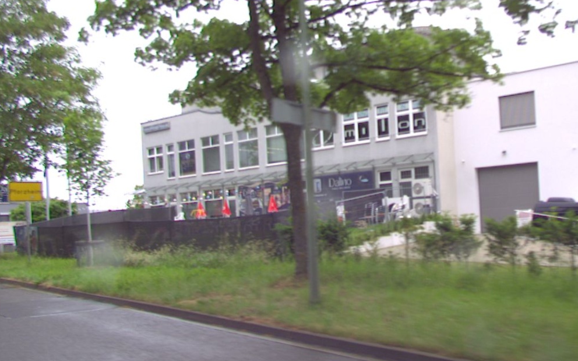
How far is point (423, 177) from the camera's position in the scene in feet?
97.8

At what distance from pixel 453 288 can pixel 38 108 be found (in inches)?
838

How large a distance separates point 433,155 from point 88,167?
658 inches

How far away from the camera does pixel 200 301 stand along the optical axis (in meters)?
10.5

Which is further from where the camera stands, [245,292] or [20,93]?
[20,93]

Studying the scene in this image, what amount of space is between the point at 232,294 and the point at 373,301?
3.07 metres

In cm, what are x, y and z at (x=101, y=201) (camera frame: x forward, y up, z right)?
(2000, -69, -599)

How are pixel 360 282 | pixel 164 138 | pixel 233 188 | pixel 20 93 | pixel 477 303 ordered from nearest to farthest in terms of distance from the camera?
pixel 477 303
pixel 360 282
pixel 20 93
pixel 233 188
pixel 164 138

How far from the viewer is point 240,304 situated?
9843mm

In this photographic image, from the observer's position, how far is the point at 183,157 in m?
43.3

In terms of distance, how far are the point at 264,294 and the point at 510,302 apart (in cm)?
449

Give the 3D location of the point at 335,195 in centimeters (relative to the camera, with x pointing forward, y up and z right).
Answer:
(3361, -88, 276)

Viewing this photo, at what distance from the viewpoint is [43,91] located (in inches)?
975

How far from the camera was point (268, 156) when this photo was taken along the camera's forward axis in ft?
124

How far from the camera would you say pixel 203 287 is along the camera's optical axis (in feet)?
37.9

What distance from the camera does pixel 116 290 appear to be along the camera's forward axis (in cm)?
1304

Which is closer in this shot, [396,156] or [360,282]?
[360,282]

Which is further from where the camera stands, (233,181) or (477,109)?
(233,181)

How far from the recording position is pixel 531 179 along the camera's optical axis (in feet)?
92.4

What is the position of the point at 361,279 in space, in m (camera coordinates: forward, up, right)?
(11.43, -1.92, 1.45)

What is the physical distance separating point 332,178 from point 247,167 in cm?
734

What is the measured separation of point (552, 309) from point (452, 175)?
2367cm

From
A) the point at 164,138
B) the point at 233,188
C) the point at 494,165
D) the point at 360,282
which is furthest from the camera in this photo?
the point at 164,138
